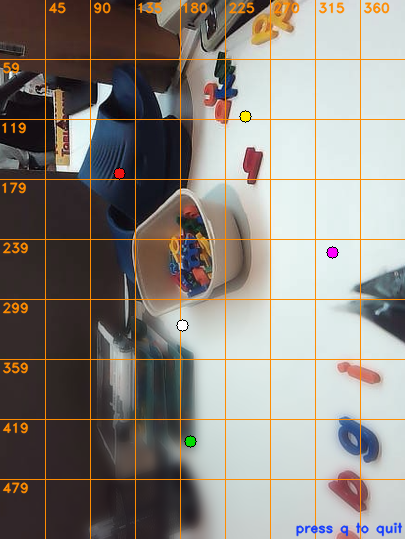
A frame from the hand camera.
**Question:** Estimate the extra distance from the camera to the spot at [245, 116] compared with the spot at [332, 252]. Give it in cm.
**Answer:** 8.8

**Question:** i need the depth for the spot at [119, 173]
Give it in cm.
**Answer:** 49.3

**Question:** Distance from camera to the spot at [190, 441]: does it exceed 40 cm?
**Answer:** yes

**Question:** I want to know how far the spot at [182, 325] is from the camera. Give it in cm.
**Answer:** 56.9

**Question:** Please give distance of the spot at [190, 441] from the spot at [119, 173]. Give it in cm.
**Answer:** 35.8

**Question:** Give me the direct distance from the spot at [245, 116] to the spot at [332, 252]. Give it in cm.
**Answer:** 17.2

